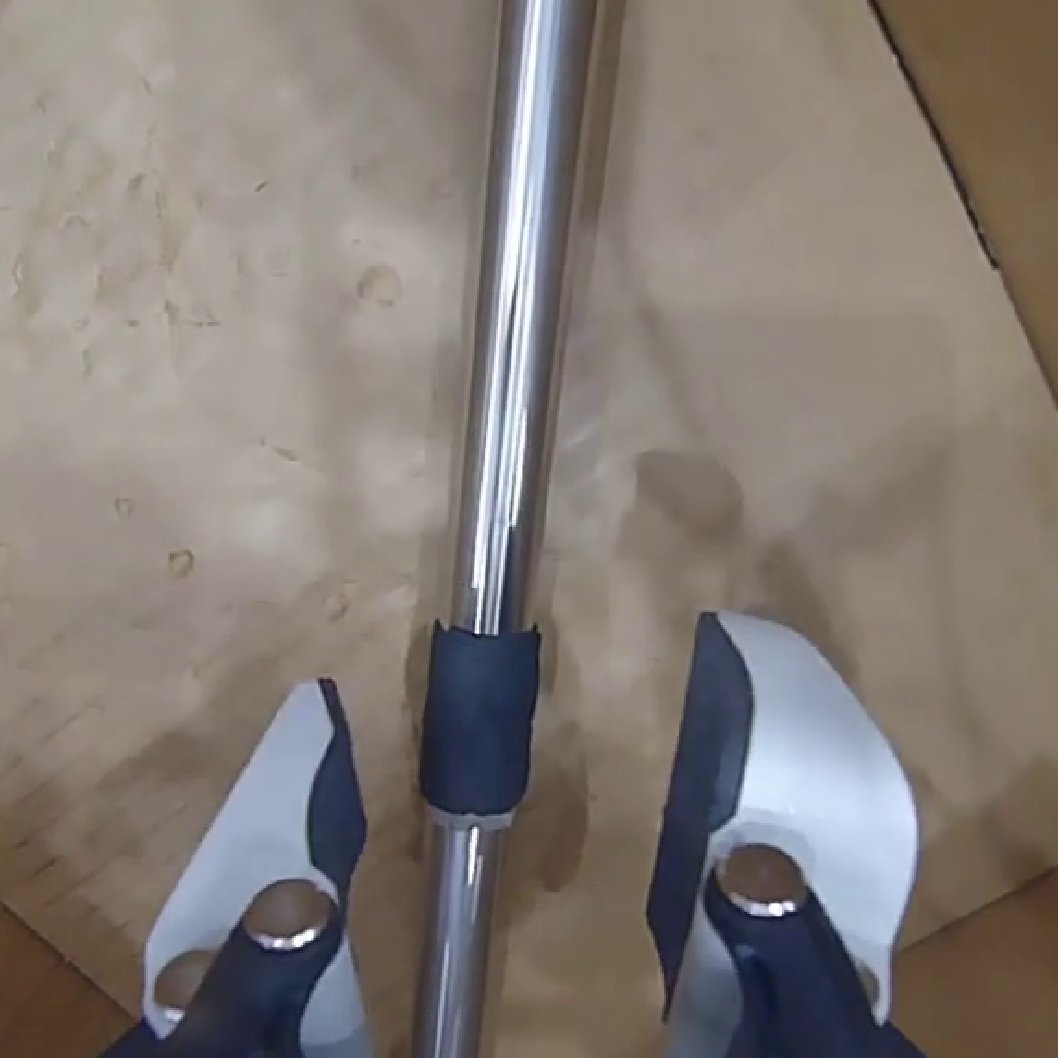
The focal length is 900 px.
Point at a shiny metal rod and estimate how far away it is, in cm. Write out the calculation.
Pixel: (522, 280)
Endpoints: (451, 512), (542, 522)
Size in pixels = sqrt((542 - 451)**2 + (522 - 512)**2) = 92 px
True size ~ 1.5 cm
Depth = focal length * true size / size in pixels = 900 * 1.5 / 92 = 14.7 cm
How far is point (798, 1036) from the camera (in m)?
0.07
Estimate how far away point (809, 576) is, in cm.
17.3
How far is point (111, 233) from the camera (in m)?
0.14
